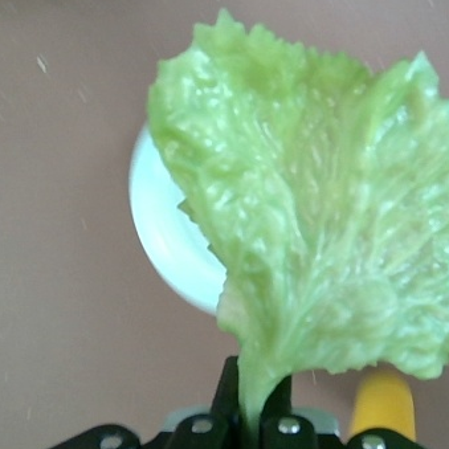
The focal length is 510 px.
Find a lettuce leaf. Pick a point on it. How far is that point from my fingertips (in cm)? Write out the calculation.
Where the fingertips would meet: pixel (260, 388), depth ≈ 16.4 cm
Lettuce leaf: pixel (339, 186), depth ≈ 12.9 cm
Forward = object depth - fingertip depth = 12.9 - 16.4 = -3.5 cm
Right of the fingertips ≈ 2.2 cm
Down from the fingertips ≈ -6.4 cm
Total distance = sqrt(forward^2 + right^2 + down^2) = sqrt((-3.5)^2 + 2.2^2 + (-6.4)^2) = 7.6 cm
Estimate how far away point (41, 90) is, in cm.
47.6
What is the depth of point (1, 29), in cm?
47.7
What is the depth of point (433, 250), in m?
0.135
